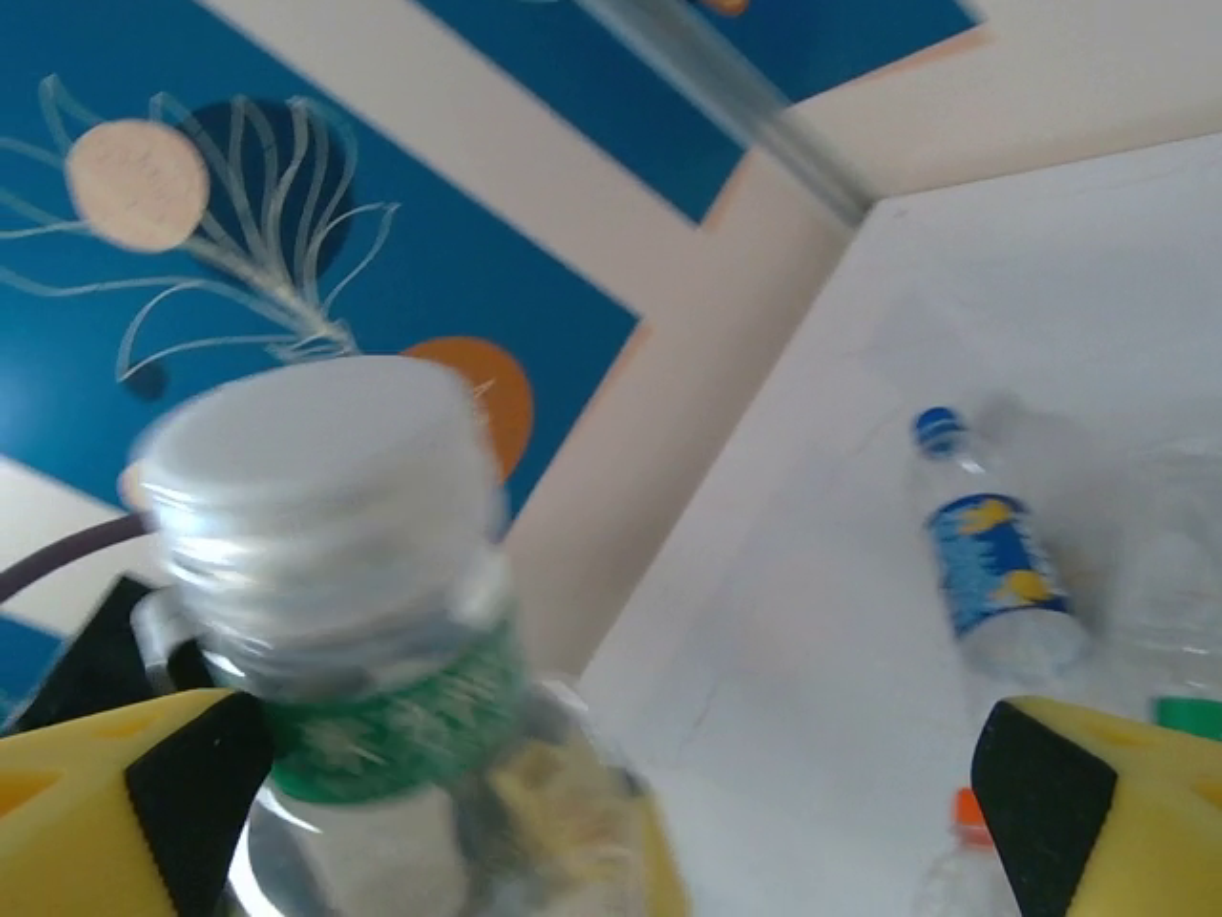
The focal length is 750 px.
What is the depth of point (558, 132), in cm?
70.5
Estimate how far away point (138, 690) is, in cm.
22.5
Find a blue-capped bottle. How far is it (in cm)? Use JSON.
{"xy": [1016, 629], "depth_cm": 34.0}
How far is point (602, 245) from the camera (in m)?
0.74
